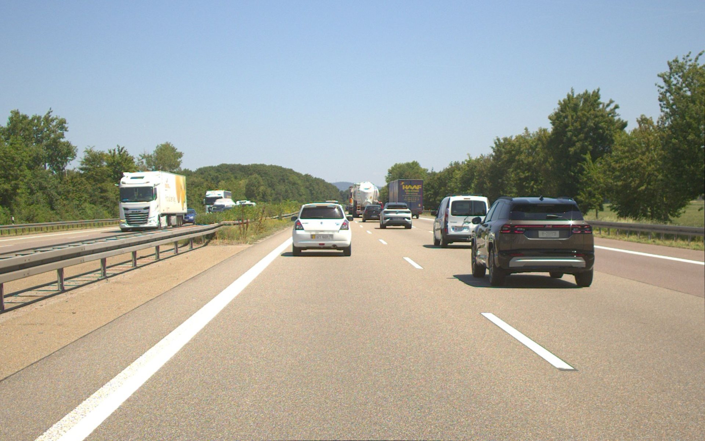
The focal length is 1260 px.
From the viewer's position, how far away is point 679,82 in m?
63.6

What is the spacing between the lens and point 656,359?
12527 millimetres

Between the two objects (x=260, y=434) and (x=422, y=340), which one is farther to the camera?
(x=422, y=340)

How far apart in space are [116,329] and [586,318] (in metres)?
6.24

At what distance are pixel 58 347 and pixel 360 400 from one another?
4516mm

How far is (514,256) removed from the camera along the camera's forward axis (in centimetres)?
2187

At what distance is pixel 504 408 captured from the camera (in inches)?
372

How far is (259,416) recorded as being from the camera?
904 centimetres

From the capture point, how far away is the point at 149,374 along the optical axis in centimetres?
1118

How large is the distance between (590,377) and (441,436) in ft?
10.9

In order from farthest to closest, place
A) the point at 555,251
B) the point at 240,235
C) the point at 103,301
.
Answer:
the point at 240,235 > the point at 555,251 > the point at 103,301

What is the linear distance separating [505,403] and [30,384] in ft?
12.9

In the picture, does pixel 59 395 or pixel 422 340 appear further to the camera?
pixel 422 340

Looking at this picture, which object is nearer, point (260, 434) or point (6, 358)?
point (260, 434)

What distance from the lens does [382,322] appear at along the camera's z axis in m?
16.2

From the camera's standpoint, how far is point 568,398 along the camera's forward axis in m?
10.0

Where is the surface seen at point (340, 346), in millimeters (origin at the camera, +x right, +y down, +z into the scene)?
(-98, 1385, 13443)

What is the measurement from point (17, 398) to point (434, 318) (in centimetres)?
795

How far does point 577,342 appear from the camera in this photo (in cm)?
1405

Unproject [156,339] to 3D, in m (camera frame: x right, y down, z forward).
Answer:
(-2.16, 1.36, 14.08)

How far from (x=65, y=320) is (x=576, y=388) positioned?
7895mm

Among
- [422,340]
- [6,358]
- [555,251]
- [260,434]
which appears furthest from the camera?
[555,251]

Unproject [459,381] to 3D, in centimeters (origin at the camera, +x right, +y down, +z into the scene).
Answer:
(94, 142, 1085)
